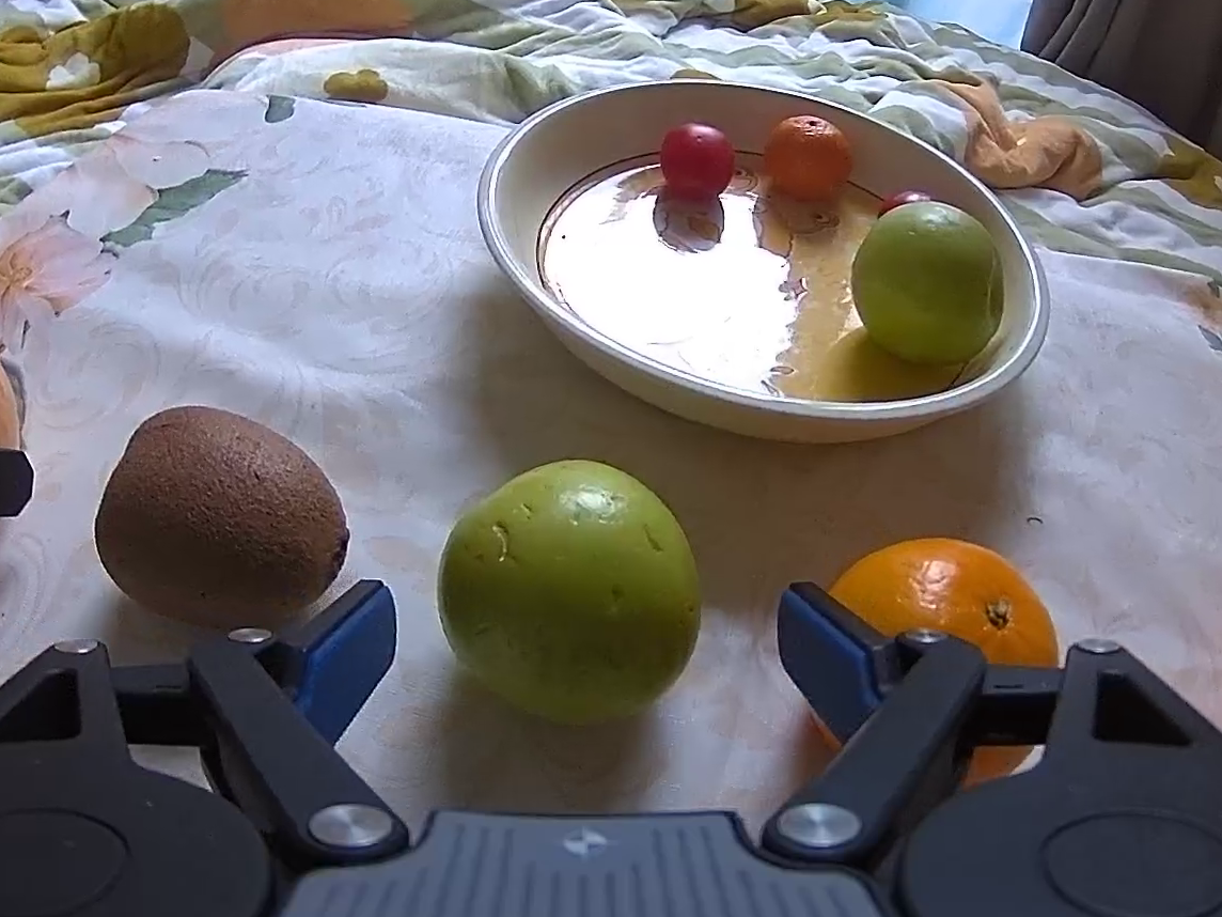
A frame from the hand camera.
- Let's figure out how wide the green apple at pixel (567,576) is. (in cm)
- 5 centimetres
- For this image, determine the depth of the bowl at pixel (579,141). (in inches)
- 12 inches
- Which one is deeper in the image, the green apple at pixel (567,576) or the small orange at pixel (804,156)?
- the small orange
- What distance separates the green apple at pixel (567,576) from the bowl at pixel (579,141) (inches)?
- 8 inches
